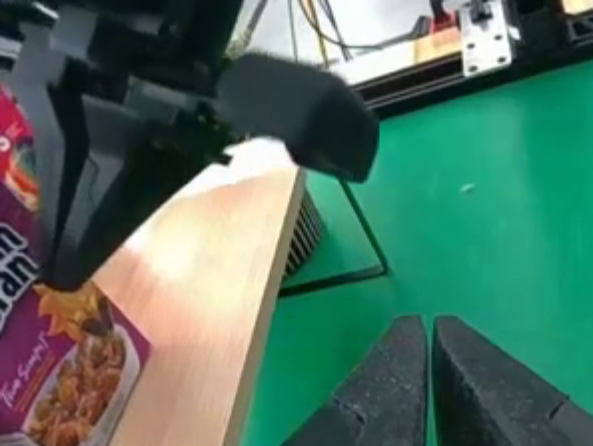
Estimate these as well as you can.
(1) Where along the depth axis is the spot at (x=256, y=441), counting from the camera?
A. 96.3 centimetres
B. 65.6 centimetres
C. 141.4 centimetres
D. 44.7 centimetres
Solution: D
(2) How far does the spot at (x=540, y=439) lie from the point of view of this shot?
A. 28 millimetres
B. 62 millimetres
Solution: B
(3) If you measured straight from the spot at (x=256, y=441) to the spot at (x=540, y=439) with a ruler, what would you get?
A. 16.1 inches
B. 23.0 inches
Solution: A
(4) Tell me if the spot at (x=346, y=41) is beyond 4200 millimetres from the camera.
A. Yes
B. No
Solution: B
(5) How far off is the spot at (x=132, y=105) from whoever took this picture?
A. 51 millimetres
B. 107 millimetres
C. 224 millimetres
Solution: C
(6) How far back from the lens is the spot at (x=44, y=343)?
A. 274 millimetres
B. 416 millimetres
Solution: A
